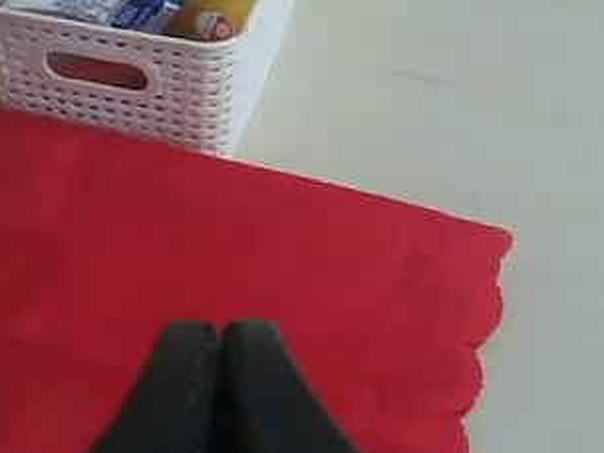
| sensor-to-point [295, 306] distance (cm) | 44.4 |
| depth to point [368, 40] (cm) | 60.5 |
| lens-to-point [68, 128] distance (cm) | 50.7 |
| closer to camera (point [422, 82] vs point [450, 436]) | point [450, 436] |
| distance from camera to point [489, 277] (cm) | 46.1 |
